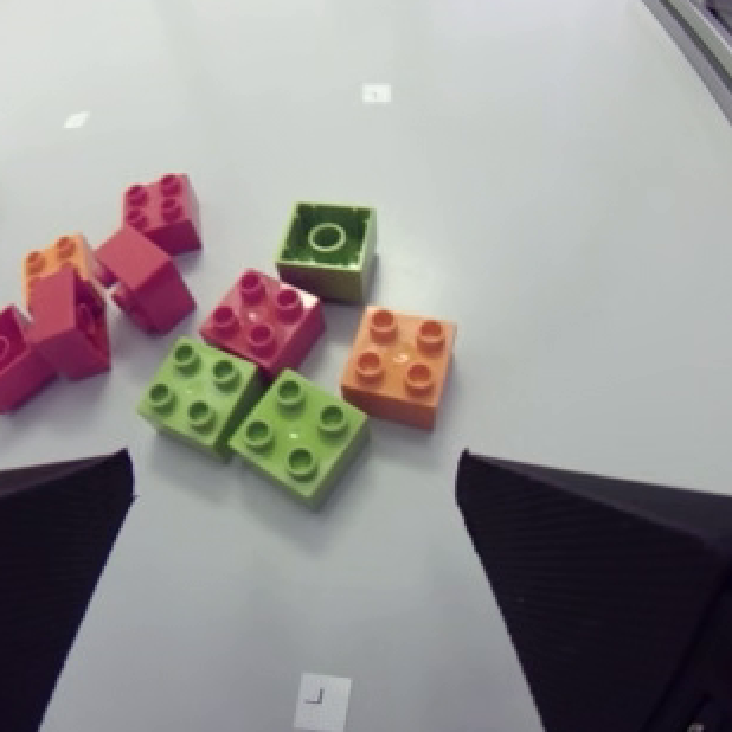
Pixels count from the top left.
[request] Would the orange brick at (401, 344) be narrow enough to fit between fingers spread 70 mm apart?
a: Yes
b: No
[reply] a: Yes
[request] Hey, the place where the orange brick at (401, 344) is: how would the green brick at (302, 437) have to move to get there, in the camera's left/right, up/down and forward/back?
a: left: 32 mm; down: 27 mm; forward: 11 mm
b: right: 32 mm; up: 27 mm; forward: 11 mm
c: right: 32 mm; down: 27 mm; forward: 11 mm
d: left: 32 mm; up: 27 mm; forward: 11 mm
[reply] b: right: 32 mm; up: 27 mm; forward: 11 mm
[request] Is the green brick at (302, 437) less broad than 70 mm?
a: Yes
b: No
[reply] a: Yes
